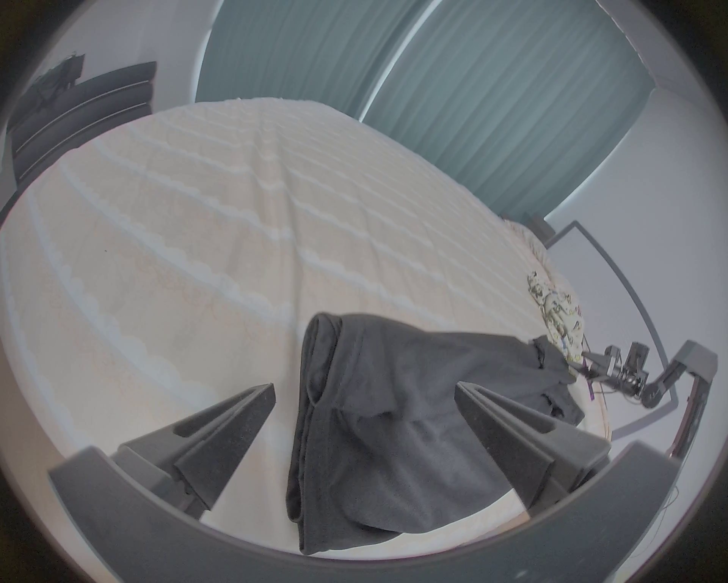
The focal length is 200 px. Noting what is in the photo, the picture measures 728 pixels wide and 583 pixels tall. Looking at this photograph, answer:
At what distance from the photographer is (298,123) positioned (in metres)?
0.46

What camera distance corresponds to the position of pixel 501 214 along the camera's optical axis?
4.951ft

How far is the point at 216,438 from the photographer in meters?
0.04

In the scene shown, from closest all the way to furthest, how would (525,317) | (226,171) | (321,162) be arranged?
(226,171) < (321,162) < (525,317)

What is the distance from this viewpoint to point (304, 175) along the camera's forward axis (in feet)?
0.92

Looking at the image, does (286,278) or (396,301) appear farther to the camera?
(396,301)

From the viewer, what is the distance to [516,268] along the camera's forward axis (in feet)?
1.97

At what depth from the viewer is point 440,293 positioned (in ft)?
0.87

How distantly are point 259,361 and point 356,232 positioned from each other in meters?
0.20

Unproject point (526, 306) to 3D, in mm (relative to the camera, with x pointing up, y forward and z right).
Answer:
(-40, 446, 454)

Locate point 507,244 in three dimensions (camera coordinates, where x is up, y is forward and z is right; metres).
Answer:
(0.215, 0.753, 0.657)

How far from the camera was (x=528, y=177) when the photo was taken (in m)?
1.19

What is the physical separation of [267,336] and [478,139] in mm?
1776

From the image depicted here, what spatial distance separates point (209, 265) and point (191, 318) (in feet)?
0.16

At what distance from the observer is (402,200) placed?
1.317 ft

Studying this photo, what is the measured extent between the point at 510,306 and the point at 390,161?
566 millimetres

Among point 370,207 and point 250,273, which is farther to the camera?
point 370,207

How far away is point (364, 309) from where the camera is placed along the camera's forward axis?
0.625 ft

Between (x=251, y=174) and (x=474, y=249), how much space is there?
1.617ft

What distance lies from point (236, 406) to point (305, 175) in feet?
1.06

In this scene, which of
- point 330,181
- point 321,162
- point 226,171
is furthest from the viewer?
point 321,162

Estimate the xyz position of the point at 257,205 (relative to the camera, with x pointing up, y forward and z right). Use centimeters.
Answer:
(9.8, 19.7, -12.0)

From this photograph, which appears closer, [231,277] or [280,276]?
[231,277]
